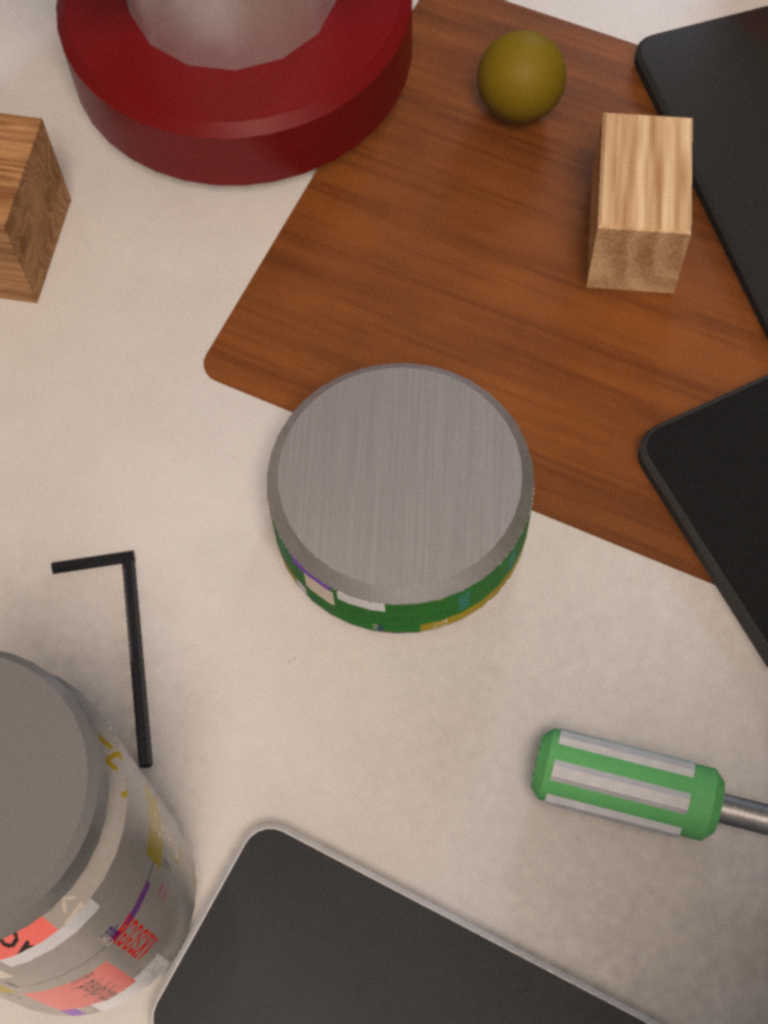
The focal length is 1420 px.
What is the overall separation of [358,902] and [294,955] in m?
0.024

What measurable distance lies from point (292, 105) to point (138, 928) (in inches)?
11.55

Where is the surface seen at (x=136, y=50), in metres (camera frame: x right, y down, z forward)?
(-0.091, -0.170, 0.523)

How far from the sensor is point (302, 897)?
0.420 meters

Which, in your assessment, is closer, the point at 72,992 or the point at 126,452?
the point at 72,992

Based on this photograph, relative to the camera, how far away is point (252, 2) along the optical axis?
0.491 m

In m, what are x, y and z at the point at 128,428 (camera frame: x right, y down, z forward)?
(-0.089, -0.029, 0.497)

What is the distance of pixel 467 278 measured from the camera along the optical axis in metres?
0.519

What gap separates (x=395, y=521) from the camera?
0.441 metres

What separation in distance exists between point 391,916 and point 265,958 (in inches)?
1.52

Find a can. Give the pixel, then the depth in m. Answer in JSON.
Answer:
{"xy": [400, 497], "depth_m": 0.444}

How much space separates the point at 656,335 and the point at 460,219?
8.6 cm

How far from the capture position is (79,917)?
31.7 cm

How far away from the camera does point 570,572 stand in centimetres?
47.1

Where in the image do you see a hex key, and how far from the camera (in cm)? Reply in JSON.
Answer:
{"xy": [132, 638], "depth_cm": 46.0}

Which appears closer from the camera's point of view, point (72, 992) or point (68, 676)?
point (72, 992)

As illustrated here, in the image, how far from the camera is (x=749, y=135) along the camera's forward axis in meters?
0.534

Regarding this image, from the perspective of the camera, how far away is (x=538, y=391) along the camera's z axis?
0.499 m

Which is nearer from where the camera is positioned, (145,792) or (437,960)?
(145,792)
